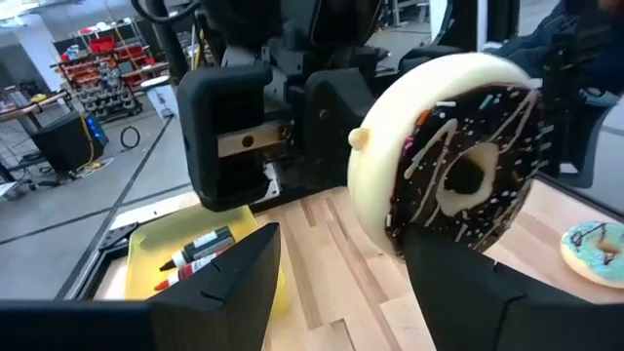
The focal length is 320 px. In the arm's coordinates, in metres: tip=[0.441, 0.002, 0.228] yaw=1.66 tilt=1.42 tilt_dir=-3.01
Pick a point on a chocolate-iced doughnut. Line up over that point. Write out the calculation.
Chocolate-iced doughnut: at (445, 140)
Going straight down, the gripper lands: below the picture
Gap right in the picture ≈ 0.035 m
Gap up in the picture ≈ -0.001 m
Picture right, in the arm's axes = (cos(yaw), sin(yaw)) = (cos(1.66), sin(1.66)) = (-0.089, 0.996)
Picture up, in the arm's axes = (-sin(yaw), cos(yaw)) = (-0.996, -0.089)
Move = gap right · picture right + gap up · picture up = 0.035 · (-0.089, 0.996) + (-0.001) · (-0.996, -0.089) = (-0.002, 0.035) m
Goal = tip + move = (0.441, 0.002) + (-0.002, 0.035) = (0.439, 0.037) m
Distance to move = √((-0.002)² + 0.035²) = 0.035 m
Lined up before moving (within 0.02 m)? 0.035 ≥ 0.02, so no
